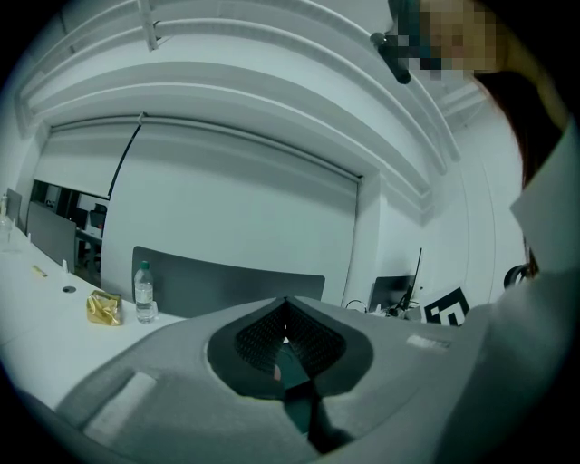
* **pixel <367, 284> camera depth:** 84.2 cm
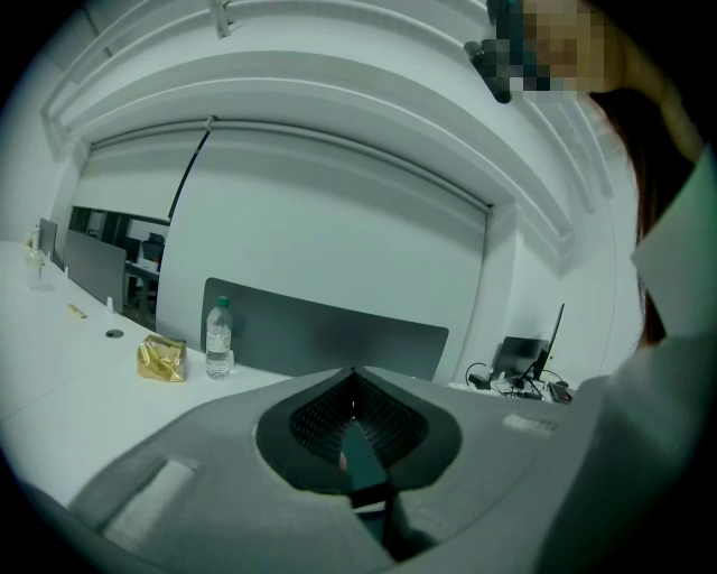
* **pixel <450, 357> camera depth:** 90.7 cm
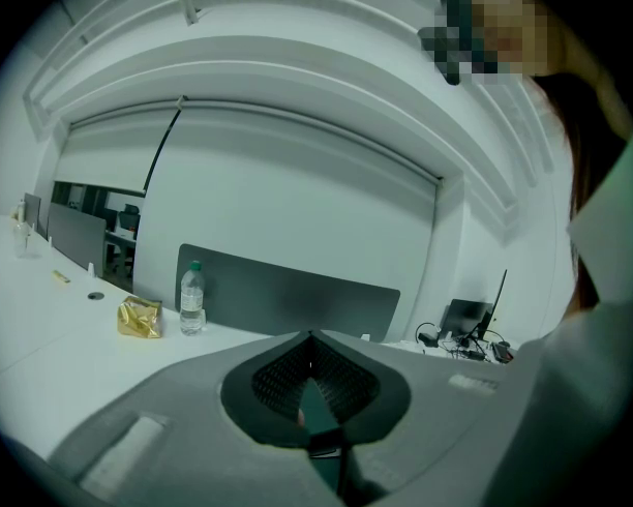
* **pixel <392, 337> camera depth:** 91.7 cm
